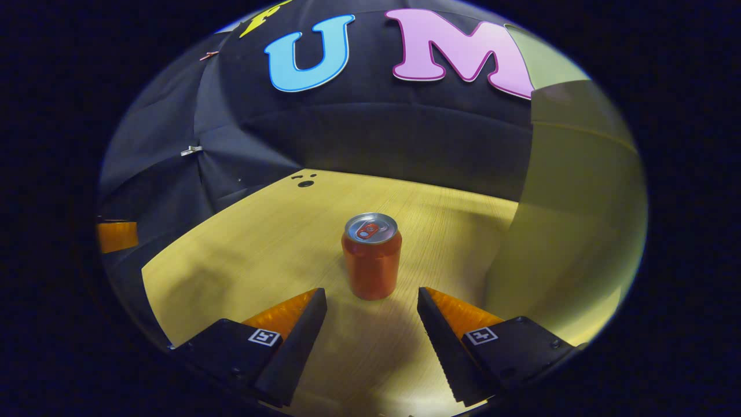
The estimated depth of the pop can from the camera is 17.5 cm.
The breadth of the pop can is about 5.6 cm.
